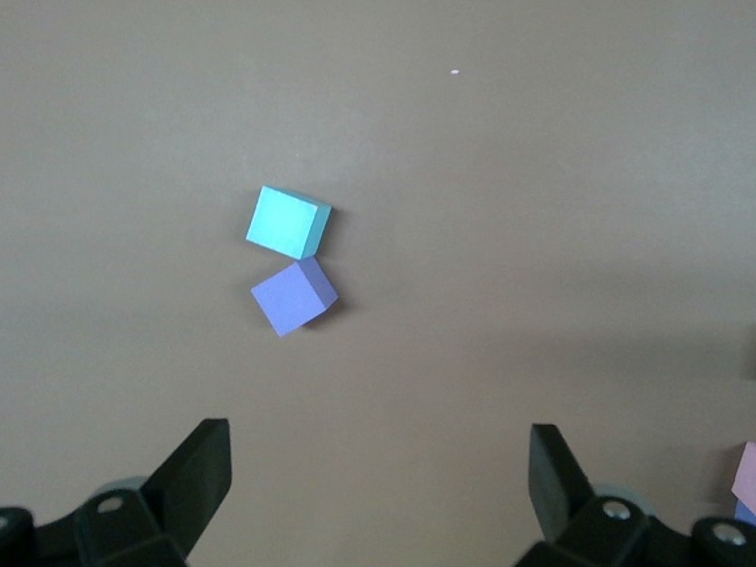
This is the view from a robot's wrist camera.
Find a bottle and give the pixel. I can't answer that: there isn't a bottle in the photo.
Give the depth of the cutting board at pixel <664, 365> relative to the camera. I can't tell, because I don't see any cutting board.
